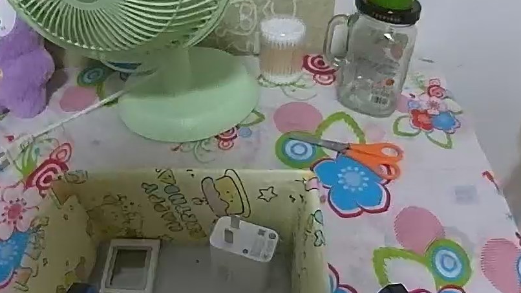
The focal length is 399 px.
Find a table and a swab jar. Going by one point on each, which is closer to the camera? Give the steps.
Table: pixel (447, 238), depth ≈ 34.6 cm
Swab jar: pixel (282, 50), depth ≈ 46.0 cm
Comparison: 34.6 < 46.0
Closer to the camera: table
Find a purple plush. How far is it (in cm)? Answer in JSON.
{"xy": [4, 50], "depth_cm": 41.9}
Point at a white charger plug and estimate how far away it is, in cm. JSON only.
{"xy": [244, 241], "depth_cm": 28.3}
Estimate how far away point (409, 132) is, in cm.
43.8
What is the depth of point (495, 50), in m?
0.531
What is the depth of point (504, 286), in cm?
30.7
